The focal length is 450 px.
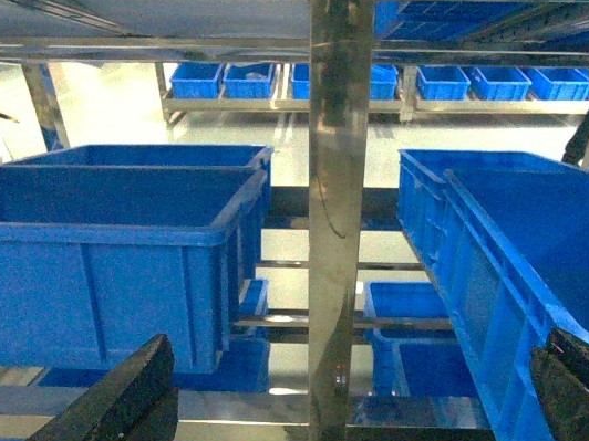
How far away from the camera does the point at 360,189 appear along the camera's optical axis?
31.0 cm

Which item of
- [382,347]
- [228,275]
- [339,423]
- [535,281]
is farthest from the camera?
[382,347]

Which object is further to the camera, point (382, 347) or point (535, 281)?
point (382, 347)

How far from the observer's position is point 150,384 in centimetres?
8.7

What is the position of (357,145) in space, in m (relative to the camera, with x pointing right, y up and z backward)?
(0.041, 0.049, -0.294)

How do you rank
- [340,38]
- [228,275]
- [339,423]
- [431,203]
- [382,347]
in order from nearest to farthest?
[340,38] → [339,423] → [228,275] → [431,203] → [382,347]

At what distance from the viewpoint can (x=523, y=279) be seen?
354mm

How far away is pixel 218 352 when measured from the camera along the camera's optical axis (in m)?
0.50

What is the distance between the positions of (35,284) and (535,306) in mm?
472

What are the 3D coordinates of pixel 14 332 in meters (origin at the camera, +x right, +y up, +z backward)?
(-0.302, -0.122, -0.496)

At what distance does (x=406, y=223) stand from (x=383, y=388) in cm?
40.1

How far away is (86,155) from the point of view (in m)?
1.11

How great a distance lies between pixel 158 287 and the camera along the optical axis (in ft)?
1.51

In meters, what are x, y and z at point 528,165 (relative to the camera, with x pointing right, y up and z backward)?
(0.549, 0.130, -1.019)

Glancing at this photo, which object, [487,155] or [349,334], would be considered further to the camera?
[487,155]

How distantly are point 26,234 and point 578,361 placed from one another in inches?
18.53

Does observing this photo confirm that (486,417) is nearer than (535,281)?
No

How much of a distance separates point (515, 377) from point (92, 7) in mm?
439

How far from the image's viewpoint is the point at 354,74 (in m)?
0.27

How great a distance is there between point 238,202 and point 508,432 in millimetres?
367

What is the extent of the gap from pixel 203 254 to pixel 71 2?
9.06 inches

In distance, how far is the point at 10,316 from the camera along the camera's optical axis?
0.49 metres

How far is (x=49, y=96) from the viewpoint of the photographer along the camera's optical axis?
1.06 meters
